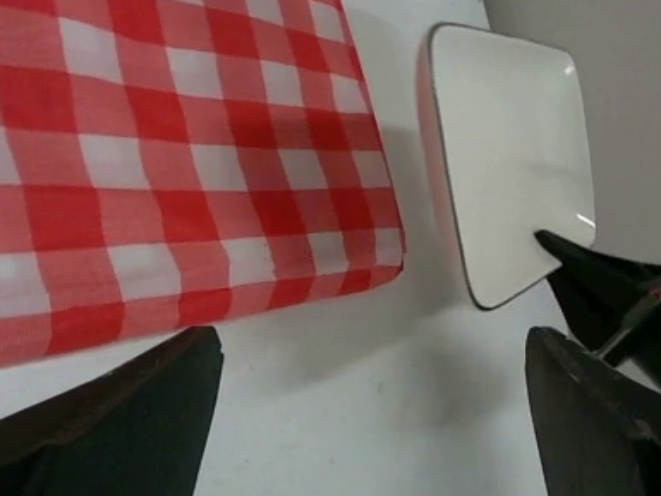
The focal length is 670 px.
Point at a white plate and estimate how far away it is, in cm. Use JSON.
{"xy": [503, 124], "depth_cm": 42.7}
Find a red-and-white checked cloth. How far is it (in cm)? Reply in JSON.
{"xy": [119, 141], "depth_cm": 32.6}
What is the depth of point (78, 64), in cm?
31.9
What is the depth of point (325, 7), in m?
0.488
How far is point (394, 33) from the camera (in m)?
0.603
